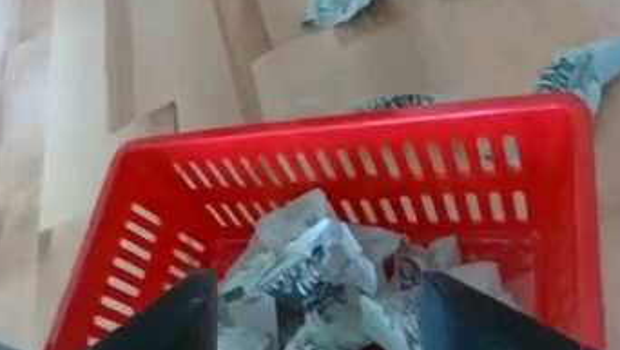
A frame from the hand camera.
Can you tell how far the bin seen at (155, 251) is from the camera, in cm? ~21.1 centimeters.
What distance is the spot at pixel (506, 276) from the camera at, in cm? ~18.7 centimeters.
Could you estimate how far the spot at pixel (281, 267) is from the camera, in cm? ~18.2 centimeters.
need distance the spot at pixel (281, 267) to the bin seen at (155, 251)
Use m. ~0.056 meters.
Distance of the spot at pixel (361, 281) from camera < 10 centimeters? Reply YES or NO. NO.
